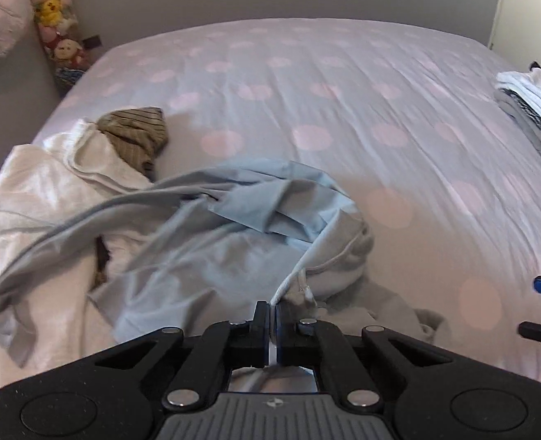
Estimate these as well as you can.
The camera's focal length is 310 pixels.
depth reading for the crumpled cream-white cotton garment near x=26, y=203: 0.328 meters.
greater camera distance (the spot at pixel x=41, y=249, the wide bed near x=355, y=96): The wide bed near x=355, y=96.
the spot at pixel x=34, y=170 camera range: 0.362 meters.
estimated depth of the spot at pixel x=95, y=362: 0.069 meters.
the spot at pixel x=41, y=249 ↔ the crumpled cream-white cotton garment near x=26, y=203 distance: 0.086 meters.
more distant: the spot at pixel x=504, y=211 or the spot at pixel x=416, y=5: The spot at pixel x=416, y=5.
